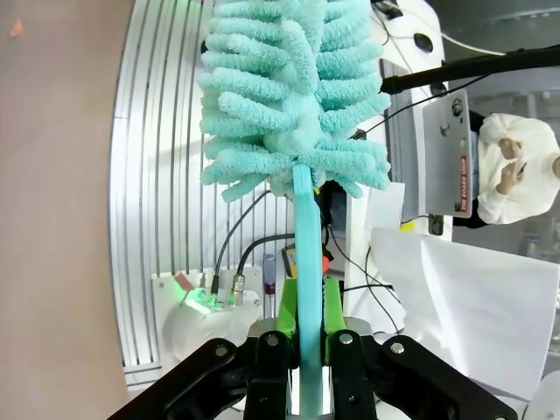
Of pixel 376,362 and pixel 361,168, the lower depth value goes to pixel 376,362.
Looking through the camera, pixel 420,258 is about 20.2 in away.
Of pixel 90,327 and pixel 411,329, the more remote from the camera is pixel 411,329.
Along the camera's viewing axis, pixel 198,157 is 23.6 in out.
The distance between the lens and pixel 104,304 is 14.9 in.
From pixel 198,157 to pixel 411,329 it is 24.2 in.
